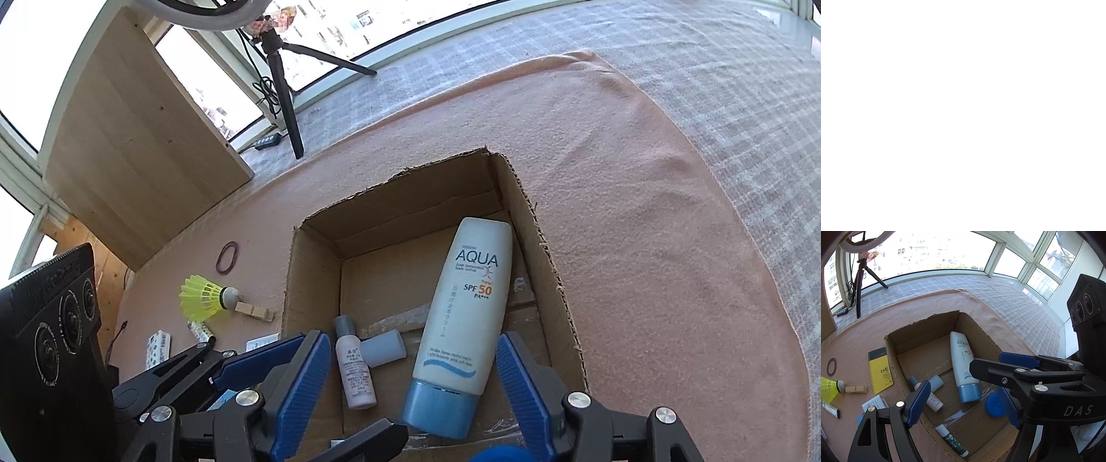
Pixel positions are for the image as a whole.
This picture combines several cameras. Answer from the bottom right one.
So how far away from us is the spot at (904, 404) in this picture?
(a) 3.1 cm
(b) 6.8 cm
(b)
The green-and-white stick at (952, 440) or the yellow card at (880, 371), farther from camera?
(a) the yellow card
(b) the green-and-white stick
(a)
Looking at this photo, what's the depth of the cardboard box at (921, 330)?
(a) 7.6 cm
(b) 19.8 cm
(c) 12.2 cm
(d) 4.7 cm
(b)
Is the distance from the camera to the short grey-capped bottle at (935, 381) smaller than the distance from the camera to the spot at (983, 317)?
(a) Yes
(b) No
(a)
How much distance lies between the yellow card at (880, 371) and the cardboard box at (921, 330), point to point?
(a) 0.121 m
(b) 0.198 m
(a)
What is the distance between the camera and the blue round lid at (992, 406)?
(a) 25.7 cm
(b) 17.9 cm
(b)
